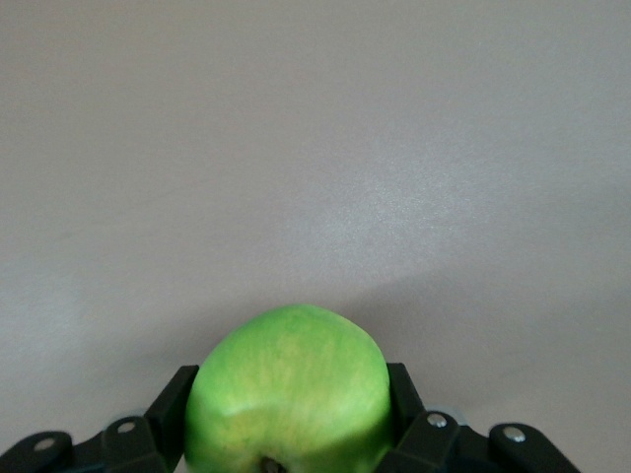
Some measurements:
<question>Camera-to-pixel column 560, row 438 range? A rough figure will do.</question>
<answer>21 cm</answer>
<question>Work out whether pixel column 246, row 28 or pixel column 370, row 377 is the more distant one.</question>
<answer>pixel column 246, row 28</answer>
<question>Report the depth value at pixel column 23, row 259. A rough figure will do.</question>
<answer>24 cm</answer>
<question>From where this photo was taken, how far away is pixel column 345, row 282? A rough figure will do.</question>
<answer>22 cm</answer>
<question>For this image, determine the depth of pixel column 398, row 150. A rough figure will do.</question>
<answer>23 cm</answer>
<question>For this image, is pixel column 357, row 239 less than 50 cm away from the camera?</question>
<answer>yes</answer>
